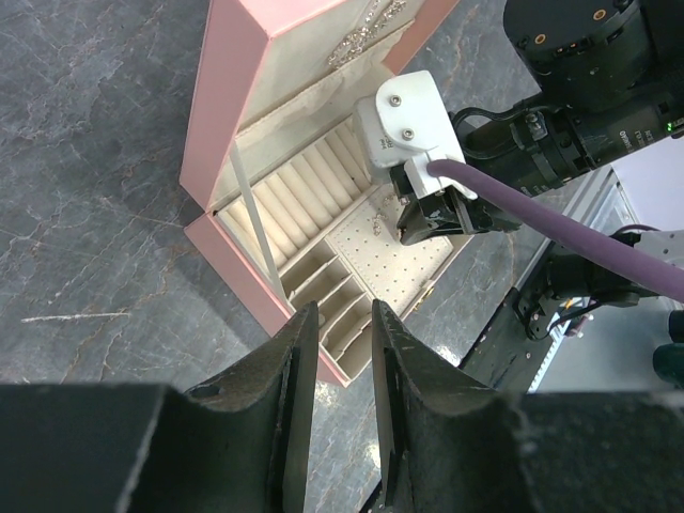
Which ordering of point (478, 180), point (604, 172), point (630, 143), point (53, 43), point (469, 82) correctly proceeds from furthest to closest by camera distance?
point (604, 172), point (469, 82), point (53, 43), point (630, 143), point (478, 180)

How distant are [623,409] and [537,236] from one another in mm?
651

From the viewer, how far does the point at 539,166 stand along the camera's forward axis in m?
0.241

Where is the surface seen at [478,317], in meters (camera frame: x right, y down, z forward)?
(0.167, 0.077, 0.538)

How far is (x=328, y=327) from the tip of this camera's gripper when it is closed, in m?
0.186

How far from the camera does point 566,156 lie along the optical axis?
0.234 m

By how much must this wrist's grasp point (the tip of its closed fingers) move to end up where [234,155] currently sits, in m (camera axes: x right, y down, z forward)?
(-0.057, -0.072, 0.067)

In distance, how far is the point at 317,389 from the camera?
405 millimetres

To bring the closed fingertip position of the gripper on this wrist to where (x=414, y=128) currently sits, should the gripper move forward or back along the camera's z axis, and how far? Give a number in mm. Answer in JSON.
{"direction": "forward", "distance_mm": 57}

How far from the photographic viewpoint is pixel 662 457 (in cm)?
3.1

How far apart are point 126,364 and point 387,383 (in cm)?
29.0

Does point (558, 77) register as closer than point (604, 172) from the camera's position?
Yes

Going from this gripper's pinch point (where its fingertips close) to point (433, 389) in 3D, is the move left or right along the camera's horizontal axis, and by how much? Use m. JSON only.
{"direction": "right", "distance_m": 0.018}

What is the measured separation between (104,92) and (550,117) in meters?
0.327

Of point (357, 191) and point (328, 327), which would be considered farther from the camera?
point (357, 191)

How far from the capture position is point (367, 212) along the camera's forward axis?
1.201 ft

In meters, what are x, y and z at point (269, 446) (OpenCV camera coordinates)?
(-0.012, 0.029, 0.065)

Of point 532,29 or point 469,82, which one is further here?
point 469,82

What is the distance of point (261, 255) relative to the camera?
1.025ft

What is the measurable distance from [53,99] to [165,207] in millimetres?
109

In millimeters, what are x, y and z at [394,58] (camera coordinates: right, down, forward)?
(42, -181, 377)

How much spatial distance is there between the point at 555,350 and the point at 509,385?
0.388 ft

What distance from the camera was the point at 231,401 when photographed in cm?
6.7

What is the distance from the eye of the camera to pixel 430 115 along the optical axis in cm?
20.8

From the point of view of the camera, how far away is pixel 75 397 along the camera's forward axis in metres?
0.034

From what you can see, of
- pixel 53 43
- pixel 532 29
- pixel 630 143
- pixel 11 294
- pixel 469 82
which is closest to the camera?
pixel 532 29

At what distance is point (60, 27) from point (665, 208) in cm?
92.6
